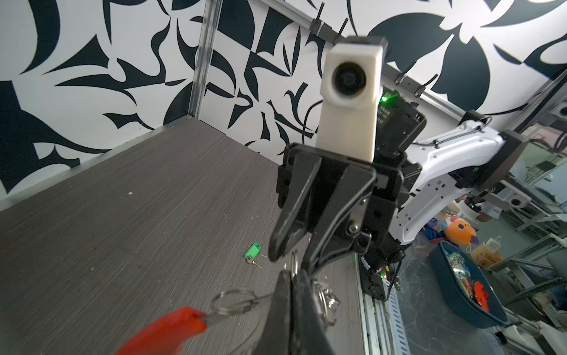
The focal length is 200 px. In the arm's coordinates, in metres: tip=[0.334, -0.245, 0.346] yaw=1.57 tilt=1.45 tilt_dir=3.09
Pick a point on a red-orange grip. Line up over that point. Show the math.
Red-orange grip: at (160, 339)
Going straight down, the gripper lands at: (289, 284)
Gap right in the picture ≈ -0.047 m
Gap up in the picture ≈ -0.018 m
Picture right, in the arm's axes = (cos(yaw), sin(yaw)) = (cos(1.57), sin(1.57)) = (0.001, 1.000)
Picture up, in the arm's axes = (-sin(yaw), cos(yaw)) = (-1.000, 0.001)
Move = gap right × picture right + gap up × picture up = -0.047 × (0.001, 1.000) + (-0.018) × (-1.000, 0.001) = (0.018, -0.047) m
New position = tip + move = (0.334, -0.245) + (0.018, -0.047) = (0.352, -0.292) m
Length of the move = √(0.018² + (-0.047)²) = 0.050 m
Already lined up (within 0.02 m)? 0.050 ≥ 0.02, so no
